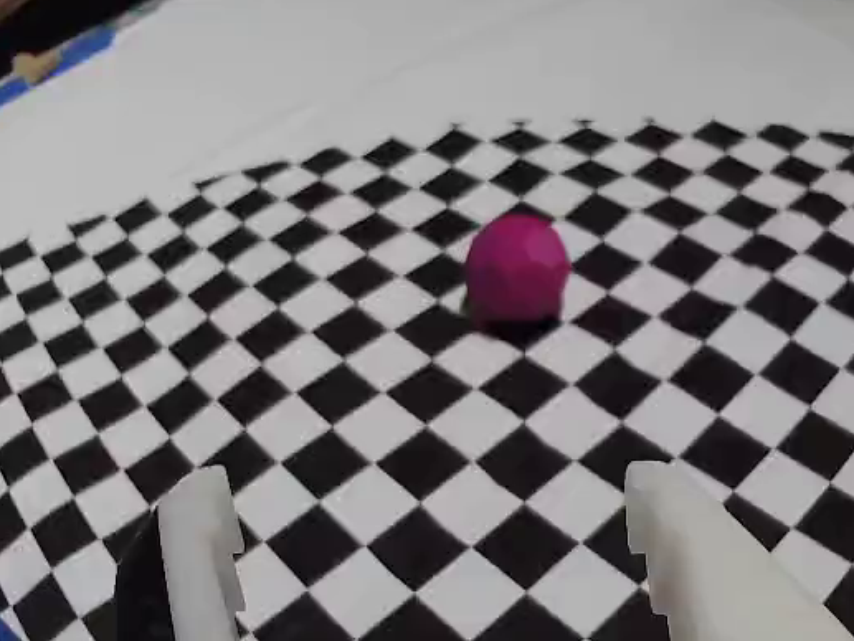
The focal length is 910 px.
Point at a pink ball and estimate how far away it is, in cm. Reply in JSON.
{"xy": [516, 258], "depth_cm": 27.4}
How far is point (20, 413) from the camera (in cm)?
26.7
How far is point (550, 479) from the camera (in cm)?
24.7
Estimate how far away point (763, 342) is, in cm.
28.1
